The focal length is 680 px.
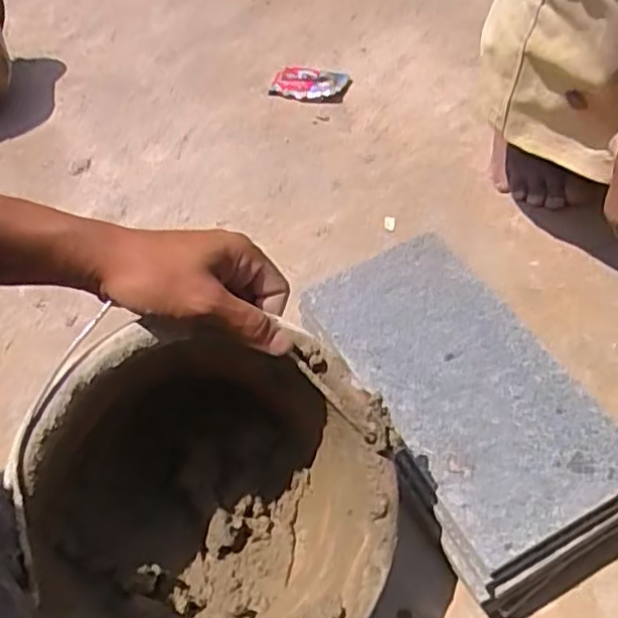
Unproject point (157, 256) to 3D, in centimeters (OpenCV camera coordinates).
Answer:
(-9.1, -3.2, 40.3)

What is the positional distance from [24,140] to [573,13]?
2.590ft

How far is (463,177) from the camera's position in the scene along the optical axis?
901 millimetres

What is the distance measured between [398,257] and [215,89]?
582 mm

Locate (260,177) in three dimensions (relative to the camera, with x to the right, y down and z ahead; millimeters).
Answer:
(-67, -180, 926)

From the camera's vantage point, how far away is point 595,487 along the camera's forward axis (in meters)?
0.499

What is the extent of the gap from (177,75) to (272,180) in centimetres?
34.9

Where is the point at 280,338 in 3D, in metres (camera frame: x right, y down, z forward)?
(-0.019, 0.019, 0.437)

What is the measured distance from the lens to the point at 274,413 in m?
0.533

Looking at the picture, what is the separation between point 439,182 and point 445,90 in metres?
0.195

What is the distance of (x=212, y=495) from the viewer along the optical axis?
1.741ft

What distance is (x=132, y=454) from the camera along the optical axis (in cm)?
51.9

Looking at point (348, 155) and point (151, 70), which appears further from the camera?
point (151, 70)

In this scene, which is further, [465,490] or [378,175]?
[378,175]

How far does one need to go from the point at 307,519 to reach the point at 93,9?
115.5 cm

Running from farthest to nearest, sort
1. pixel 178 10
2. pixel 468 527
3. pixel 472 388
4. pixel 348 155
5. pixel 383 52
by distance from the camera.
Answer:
pixel 178 10
pixel 383 52
pixel 348 155
pixel 472 388
pixel 468 527

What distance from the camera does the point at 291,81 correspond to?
103.2 cm

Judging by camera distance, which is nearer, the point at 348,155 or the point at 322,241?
the point at 322,241

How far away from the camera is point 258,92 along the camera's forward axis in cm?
107.1

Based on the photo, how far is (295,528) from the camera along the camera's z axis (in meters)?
0.546

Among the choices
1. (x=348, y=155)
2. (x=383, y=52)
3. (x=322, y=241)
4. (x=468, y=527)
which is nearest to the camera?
(x=468, y=527)

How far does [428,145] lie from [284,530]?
1.914 ft

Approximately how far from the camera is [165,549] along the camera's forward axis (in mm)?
497
